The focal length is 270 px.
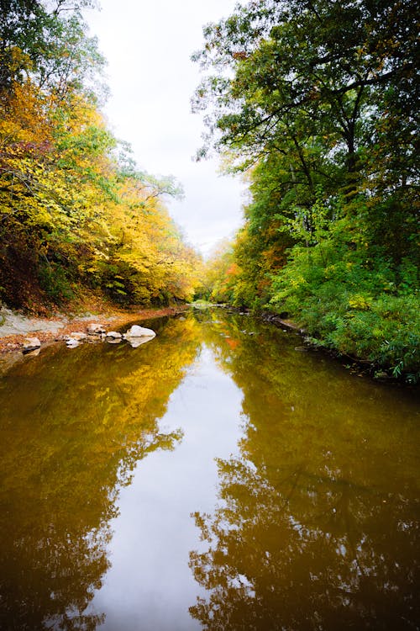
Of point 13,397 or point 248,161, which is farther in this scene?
point 248,161

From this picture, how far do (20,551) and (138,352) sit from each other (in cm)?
652

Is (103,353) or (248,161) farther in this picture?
(248,161)

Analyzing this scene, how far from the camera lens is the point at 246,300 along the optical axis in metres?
25.2

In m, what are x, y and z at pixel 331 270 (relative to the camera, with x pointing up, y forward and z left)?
(1.47, 8.72, -3.97)

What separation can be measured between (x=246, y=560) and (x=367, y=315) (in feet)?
16.9

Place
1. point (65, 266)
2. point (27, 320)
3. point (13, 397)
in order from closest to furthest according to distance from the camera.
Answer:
point (13, 397) → point (27, 320) → point (65, 266)

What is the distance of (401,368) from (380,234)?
386 cm

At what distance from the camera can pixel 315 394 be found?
16.1 ft

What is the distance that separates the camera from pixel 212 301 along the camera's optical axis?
55562mm

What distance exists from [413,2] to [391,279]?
5344 mm

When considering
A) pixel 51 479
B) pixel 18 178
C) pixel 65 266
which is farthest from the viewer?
pixel 65 266

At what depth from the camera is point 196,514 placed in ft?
7.54

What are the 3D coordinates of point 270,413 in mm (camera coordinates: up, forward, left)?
(-1536, 4180, -956)

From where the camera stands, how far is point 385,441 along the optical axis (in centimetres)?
331

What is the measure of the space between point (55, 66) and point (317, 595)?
15529mm

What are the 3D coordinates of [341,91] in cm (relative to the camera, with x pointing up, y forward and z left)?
(502, 597, -295)

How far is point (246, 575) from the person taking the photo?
1762 millimetres

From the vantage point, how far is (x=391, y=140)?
206 inches

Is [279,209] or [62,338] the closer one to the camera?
[62,338]

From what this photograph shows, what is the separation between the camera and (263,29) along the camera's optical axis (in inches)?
218

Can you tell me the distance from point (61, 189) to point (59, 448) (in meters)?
7.26

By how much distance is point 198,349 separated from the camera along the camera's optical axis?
9.37 metres
